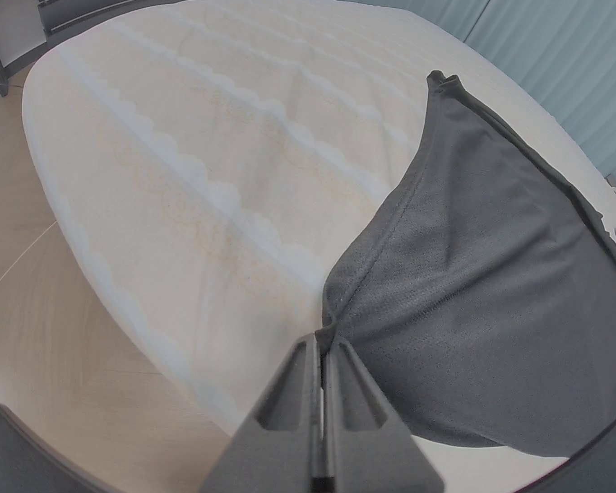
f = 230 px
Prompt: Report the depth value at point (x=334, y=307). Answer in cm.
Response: 10.3 centimetres

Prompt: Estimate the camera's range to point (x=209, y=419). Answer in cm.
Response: 9.7 centimetres

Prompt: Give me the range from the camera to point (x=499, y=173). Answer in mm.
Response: 176 millimetres

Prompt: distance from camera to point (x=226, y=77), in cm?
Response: 16.5 centimetres

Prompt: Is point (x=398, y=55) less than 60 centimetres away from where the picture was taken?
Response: yes

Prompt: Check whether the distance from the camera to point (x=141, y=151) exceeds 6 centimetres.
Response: yes

